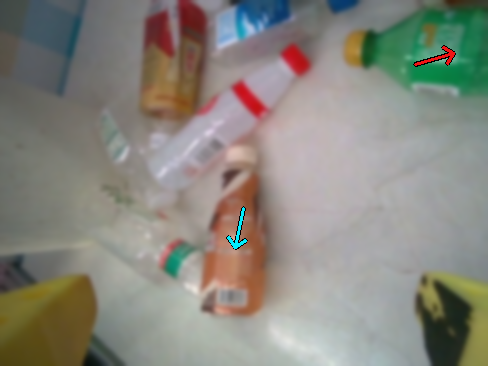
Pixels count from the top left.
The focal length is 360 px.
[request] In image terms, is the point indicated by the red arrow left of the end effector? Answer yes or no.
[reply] No
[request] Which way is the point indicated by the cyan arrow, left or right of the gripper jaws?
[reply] Left
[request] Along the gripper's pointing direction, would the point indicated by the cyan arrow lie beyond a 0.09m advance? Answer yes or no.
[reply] Yes
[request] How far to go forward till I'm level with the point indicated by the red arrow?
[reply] 0.174m
